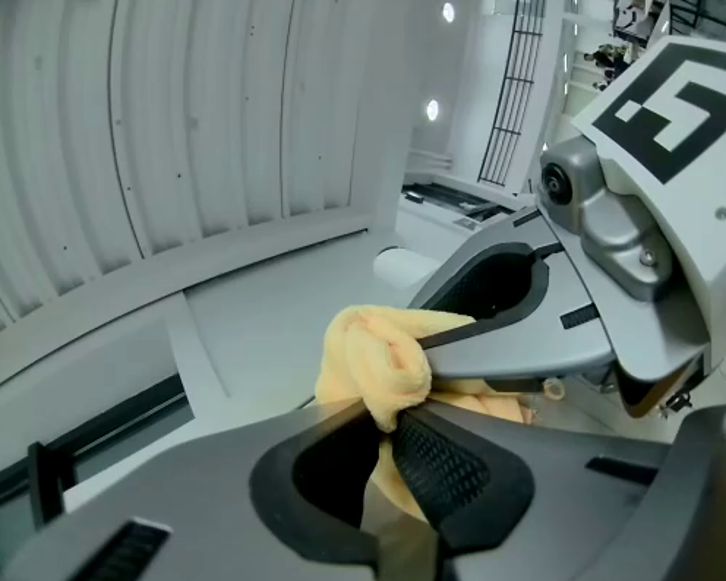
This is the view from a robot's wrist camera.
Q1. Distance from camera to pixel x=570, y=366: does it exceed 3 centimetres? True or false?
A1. True.

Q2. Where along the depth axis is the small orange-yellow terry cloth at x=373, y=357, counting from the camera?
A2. 10.1 centimetres.

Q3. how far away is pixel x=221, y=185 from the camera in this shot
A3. 90.3 centimetres.

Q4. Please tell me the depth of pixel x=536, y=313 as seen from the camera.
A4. 7.3 centimetres.

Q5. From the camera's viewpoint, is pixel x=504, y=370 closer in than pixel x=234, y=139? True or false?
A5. True.

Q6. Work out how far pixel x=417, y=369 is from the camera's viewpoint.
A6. 10.1 centimetres.

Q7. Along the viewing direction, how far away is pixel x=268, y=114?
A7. 85.8 centimetres.

